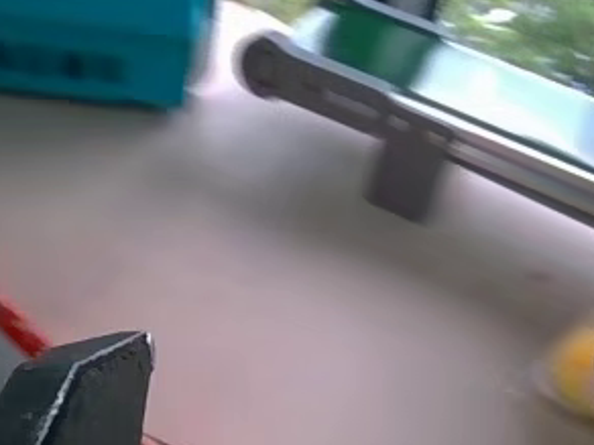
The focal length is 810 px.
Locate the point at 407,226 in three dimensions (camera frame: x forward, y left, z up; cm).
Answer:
(39.9, -5.5, -0.3)

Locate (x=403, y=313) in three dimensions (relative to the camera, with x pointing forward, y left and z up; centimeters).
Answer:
(34.8, -4.7, -4.0)

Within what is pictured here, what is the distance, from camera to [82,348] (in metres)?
0.088

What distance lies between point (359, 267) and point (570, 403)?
0.114 m

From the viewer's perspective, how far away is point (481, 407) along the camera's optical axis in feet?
0.998

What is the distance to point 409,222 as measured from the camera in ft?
1.319

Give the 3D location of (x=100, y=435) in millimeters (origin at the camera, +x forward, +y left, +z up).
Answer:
(78, 19, -21)

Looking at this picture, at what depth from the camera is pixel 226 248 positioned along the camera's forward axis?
1.208 feet

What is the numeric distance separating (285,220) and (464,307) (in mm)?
97

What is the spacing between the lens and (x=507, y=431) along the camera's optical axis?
0.966ft

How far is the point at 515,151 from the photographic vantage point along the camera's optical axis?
0.336m

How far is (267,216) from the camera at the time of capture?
0.394 metres

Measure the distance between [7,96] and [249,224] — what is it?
161 millimetres

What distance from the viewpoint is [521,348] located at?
33.7cm

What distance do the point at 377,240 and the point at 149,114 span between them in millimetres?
152

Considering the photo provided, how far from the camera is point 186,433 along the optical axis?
0.268m
